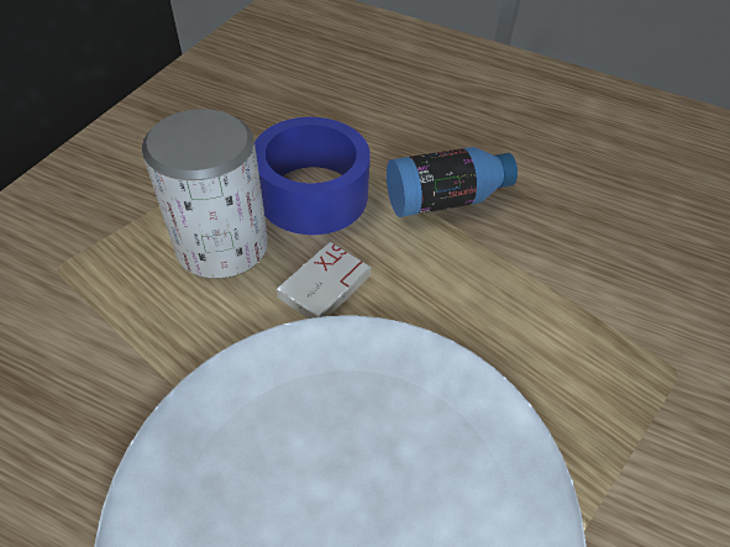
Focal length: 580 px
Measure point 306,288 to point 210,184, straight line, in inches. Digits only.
4
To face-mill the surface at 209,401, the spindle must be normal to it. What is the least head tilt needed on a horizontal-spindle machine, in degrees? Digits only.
68
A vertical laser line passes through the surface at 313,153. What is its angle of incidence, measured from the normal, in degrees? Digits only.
90
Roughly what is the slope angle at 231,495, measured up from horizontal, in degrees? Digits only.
0
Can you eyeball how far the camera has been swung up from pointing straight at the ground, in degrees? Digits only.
40
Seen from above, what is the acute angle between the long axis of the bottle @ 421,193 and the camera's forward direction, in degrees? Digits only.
71
